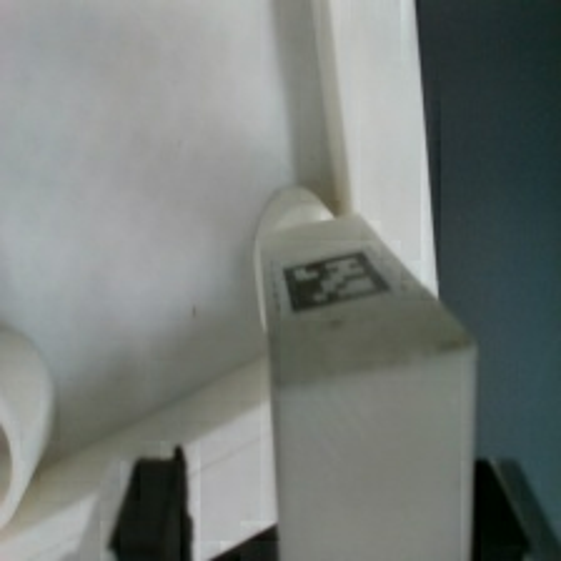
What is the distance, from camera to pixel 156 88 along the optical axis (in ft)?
0.471

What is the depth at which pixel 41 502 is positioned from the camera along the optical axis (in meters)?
0.142

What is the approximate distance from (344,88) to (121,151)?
0.266 ft

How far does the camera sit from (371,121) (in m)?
0.130

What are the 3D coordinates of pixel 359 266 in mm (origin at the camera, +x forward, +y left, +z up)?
(90, -17, 1)

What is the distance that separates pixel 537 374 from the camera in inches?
7.36

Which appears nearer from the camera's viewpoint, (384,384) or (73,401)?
(384,384)

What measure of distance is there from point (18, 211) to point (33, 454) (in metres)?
0.049

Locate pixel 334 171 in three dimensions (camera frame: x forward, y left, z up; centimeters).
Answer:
(15.2, -1.9, 2.3)

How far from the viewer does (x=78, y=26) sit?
13.7cm

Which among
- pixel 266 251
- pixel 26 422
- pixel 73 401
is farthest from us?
pixel 73 401

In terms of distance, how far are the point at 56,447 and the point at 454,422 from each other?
5.95 inches

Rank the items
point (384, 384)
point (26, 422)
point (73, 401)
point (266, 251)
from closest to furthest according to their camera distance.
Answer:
point (384, 384) < point (266, 251) < point (26, 422) < point (73, 401)

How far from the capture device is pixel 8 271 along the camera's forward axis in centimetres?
14.5

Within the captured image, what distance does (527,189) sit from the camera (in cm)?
17.3

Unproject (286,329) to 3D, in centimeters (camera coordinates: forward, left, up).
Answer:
(7.3, 0.0, -0.6)

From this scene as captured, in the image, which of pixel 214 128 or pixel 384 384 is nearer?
pixel 384 384

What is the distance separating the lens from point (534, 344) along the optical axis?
184 mm

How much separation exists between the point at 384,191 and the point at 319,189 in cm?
3.0

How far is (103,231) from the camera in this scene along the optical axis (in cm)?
14.8

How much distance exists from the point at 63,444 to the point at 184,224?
0.226 feet

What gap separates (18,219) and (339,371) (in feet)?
0.442

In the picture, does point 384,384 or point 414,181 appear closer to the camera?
point 384,384
